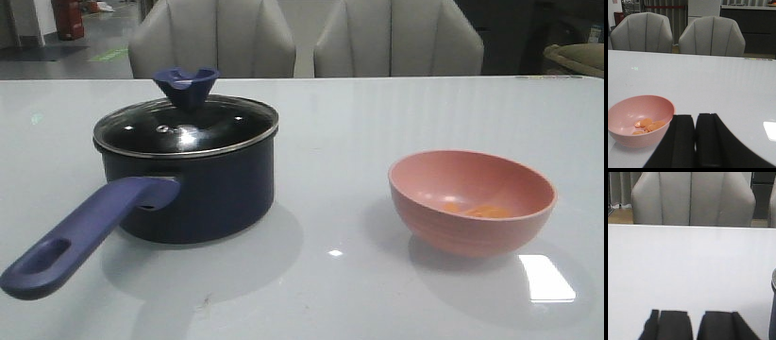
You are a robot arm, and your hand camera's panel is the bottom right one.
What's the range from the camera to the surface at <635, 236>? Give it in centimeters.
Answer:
80.3 centimeters
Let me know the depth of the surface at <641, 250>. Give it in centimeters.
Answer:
72.2 centimeters
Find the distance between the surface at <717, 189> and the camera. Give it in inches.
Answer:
52.5 inches
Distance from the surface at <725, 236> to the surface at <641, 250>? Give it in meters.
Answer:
0.230 meters
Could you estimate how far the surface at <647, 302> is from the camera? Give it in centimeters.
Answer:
51.9 centimeters
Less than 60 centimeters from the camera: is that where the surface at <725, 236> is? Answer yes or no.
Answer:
no
